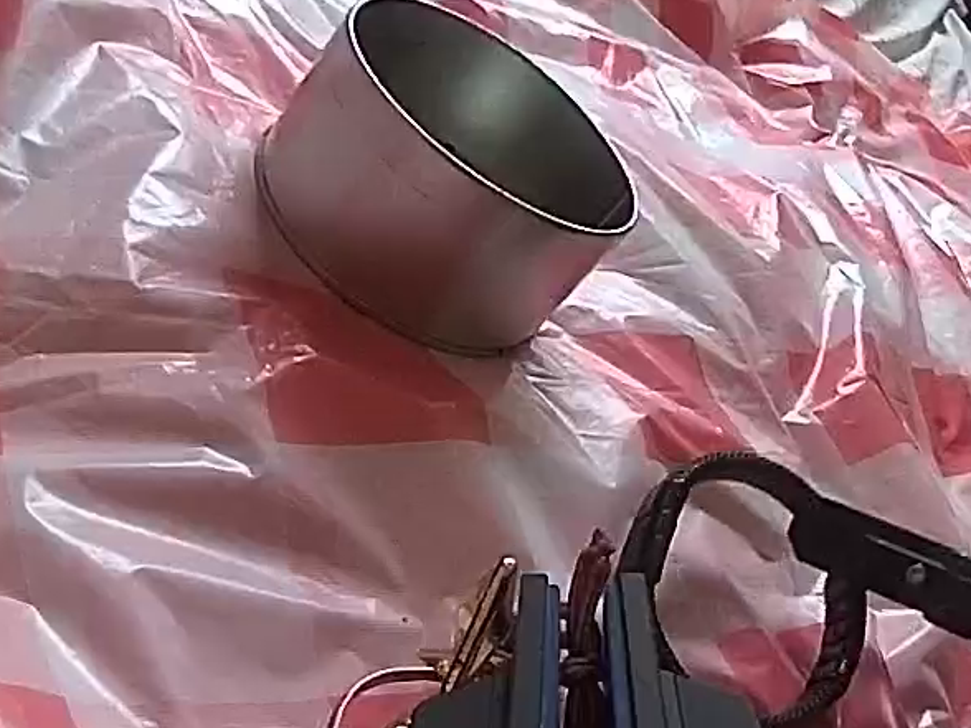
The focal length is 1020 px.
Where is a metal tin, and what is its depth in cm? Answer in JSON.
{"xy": [428, 172], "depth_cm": 23.7}
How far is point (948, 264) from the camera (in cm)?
56.8
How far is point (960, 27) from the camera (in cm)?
105.4
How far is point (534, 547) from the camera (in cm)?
23.5
